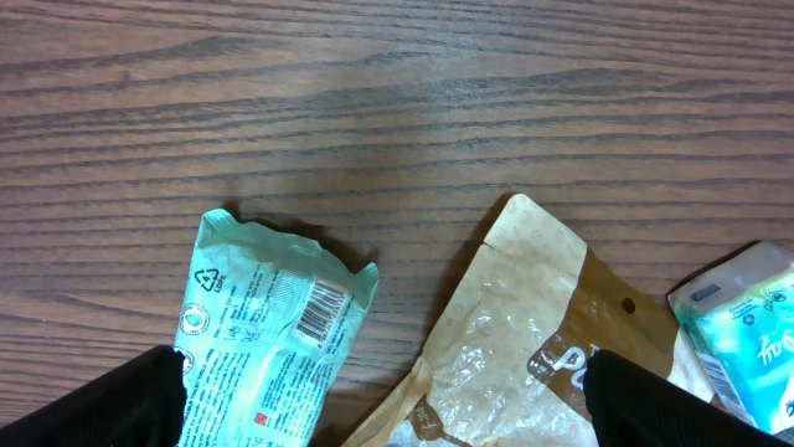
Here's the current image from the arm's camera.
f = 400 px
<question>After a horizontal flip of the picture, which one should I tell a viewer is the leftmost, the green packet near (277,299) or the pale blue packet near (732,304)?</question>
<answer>the pale blue packet</answer>
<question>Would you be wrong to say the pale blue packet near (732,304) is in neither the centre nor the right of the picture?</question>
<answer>yes</answer>
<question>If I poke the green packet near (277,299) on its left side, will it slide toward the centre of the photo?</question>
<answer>yes</answer>
